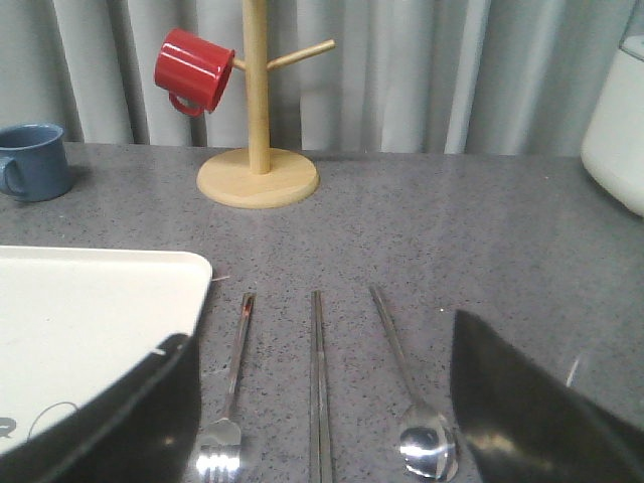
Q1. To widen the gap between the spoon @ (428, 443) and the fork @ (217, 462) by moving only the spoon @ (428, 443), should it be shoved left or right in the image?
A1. right

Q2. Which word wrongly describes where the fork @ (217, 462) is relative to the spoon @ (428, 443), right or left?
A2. right

